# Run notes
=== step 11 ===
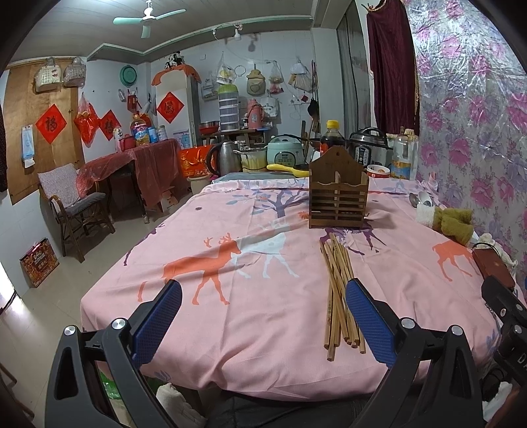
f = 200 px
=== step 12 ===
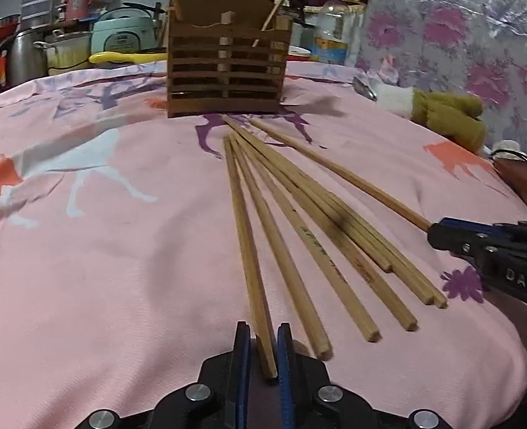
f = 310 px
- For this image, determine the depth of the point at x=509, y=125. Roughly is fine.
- 0.5 metres.
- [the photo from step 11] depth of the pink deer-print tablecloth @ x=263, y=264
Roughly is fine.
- 0.4 metres.
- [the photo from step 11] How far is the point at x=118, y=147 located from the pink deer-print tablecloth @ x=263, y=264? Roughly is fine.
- 1.8 metres.
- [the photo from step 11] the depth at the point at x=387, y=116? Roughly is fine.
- 1.0 metres.
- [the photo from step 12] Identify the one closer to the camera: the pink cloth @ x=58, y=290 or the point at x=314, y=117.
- The pink cloth @ x=58, y=290.
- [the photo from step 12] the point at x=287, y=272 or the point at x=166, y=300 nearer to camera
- The point at x=166, y=300.
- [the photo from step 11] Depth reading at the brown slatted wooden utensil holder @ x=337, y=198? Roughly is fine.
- 0.5 metres.
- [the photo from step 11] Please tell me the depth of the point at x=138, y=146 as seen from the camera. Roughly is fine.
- 1.5 metres.
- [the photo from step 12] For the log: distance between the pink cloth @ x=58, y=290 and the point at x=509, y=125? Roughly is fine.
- 0.7 metres.
